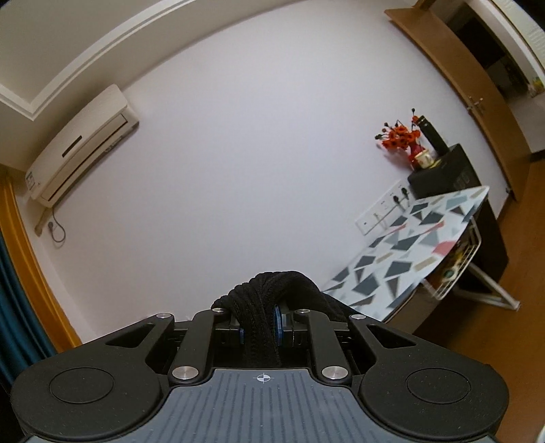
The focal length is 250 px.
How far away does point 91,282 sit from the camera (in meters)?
1.255

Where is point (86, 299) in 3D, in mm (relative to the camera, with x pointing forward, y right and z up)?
(1245, -1040, -366)

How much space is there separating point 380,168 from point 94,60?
179.4 centimetres

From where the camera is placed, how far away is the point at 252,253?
130.6 centimetres

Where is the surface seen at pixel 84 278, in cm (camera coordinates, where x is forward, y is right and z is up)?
(125.3, -104.3, -24.1)

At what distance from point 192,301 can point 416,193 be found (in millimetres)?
1423

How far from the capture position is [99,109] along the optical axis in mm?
1107

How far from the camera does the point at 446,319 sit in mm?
1143

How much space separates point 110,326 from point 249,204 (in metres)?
1.064

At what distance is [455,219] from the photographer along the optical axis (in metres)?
0.847

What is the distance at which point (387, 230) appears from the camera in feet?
4.237

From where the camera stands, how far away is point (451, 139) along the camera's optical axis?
1.441m

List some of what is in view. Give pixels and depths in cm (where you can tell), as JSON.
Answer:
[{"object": "door", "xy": [477, 85]}, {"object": "wall", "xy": [238, 153], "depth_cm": 133.5}, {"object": "curtain", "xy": [13, 306]}, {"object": "bunched black ribbed knit garment", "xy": [268, 290]}]

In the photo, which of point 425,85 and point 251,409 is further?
point 425,85

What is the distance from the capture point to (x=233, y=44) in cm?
138.0

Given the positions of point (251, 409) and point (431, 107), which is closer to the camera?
point (251, 409)

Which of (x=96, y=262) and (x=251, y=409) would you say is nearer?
(x=251, y=409)

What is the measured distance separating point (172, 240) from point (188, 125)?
0.655m
